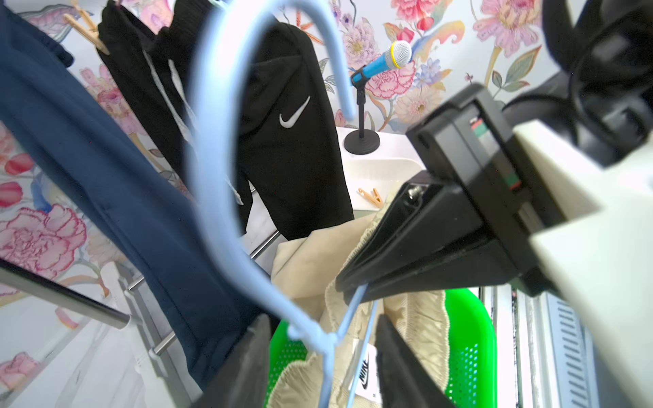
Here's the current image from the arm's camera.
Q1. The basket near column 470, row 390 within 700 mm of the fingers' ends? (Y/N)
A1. Y

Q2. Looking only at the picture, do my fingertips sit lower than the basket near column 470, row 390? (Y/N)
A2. N

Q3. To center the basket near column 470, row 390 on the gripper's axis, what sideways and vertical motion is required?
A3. 175 mm right and 224 mm down

